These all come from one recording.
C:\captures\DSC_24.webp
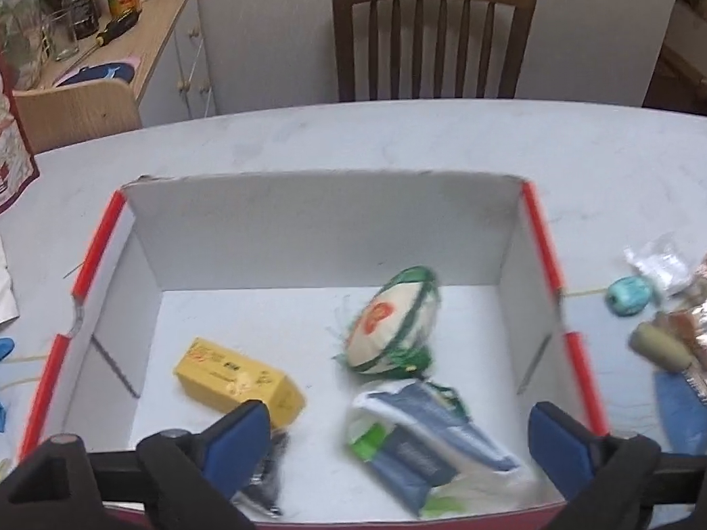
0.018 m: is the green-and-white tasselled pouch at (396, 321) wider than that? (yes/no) Yes.
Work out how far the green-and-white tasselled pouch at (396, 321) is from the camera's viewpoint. Around 0.286 m.
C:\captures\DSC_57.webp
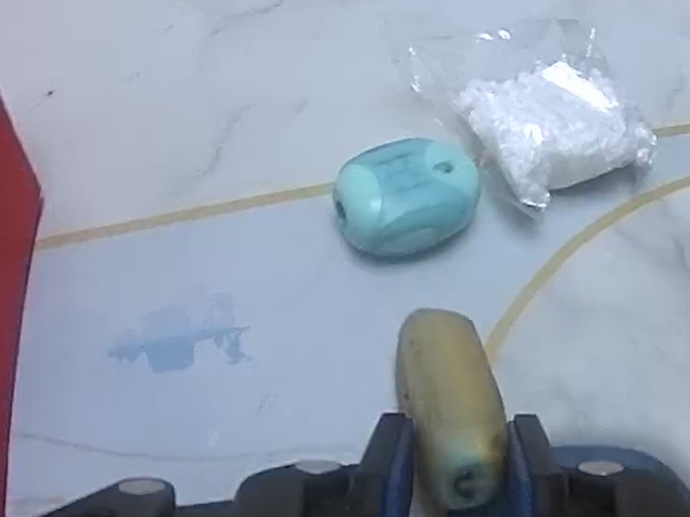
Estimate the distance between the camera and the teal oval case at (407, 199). Around 0.204 m.
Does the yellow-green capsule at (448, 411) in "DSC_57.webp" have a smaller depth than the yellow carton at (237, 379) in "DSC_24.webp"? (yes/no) Yes.
